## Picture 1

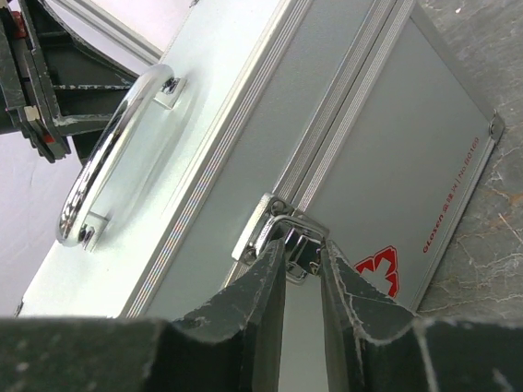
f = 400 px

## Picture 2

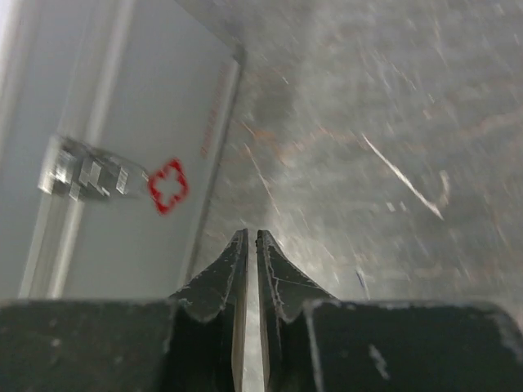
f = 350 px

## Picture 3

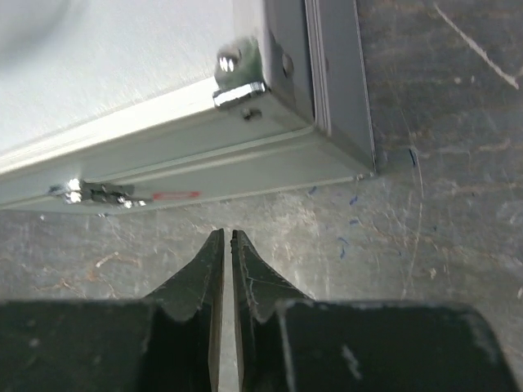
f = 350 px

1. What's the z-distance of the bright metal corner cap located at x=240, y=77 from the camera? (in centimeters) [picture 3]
9.3cm
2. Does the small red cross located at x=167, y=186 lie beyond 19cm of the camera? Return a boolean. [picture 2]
true
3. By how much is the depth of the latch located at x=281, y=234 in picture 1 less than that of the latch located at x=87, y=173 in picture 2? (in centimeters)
3.5cm
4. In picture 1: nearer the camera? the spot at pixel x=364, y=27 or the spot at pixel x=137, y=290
the spot at pixel x=137, y=290
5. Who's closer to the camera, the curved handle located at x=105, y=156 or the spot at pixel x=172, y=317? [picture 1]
the spot at pixel x=172, y=317
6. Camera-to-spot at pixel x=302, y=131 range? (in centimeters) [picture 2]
25.4cm
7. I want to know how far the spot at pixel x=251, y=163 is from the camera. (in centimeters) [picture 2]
27.1cm
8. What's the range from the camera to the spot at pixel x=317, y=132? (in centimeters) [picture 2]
24.9cm
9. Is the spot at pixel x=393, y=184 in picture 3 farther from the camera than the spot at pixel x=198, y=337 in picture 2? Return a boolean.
true
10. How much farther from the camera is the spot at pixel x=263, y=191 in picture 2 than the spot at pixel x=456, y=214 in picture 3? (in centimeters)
5.7cm
